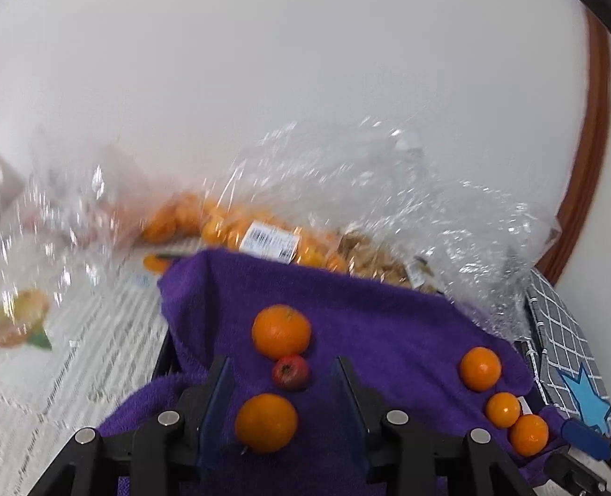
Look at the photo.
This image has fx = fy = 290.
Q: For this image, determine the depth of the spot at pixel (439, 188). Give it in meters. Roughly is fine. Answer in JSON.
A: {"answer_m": 0.33}
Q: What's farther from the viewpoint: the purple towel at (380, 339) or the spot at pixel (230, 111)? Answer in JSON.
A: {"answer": "spot at pixel (230, 111)"}
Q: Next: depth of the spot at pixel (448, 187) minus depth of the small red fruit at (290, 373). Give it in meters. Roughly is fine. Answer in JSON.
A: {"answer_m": 0.16}
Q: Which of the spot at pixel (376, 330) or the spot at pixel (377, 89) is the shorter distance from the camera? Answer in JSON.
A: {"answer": "spot at pixel (376, 330)"}
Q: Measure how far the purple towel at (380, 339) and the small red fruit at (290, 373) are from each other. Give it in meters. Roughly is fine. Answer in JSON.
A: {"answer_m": 0.11}
